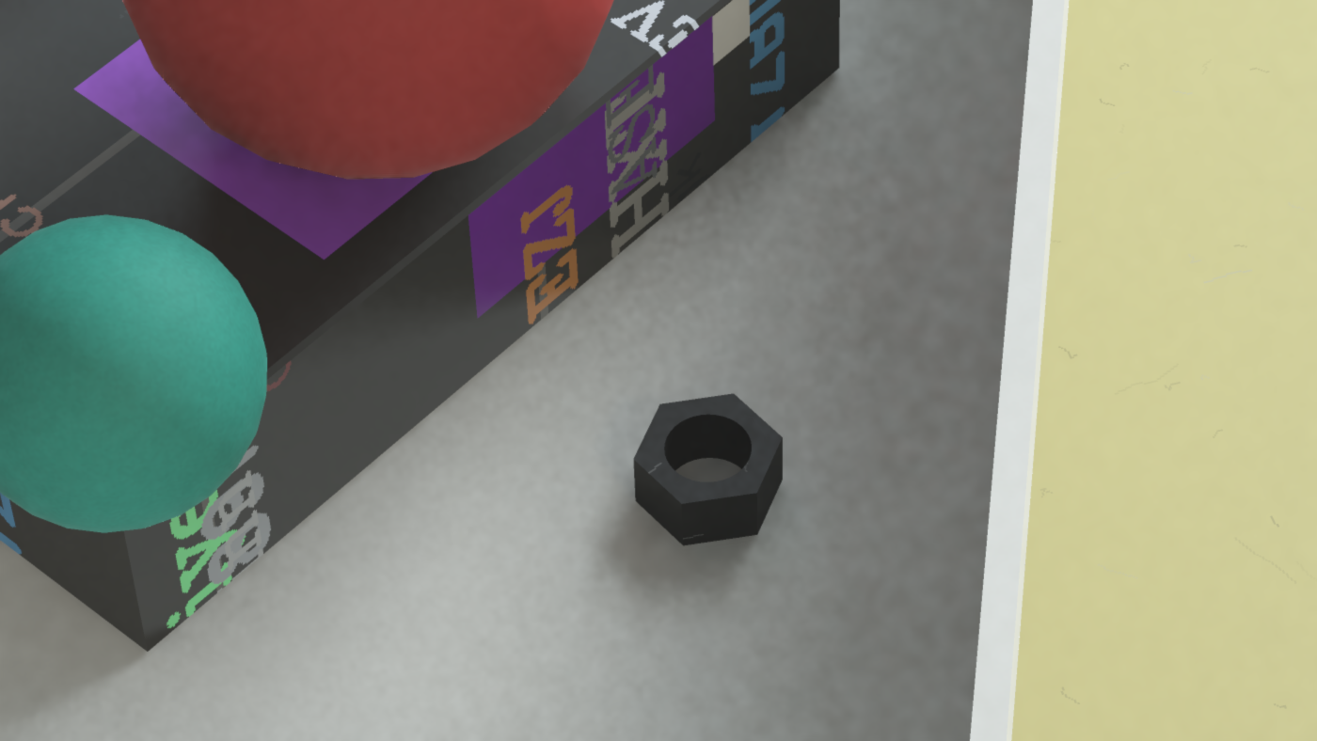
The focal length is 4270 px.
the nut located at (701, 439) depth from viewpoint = 0.63 metres
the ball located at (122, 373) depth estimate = 0.56 metres
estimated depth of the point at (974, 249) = 0.66 metres
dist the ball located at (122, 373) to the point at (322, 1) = 0.06 metres
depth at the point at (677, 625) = 0.62 metres
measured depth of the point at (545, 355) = 0.65 metres
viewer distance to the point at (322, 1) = 0.57 metres
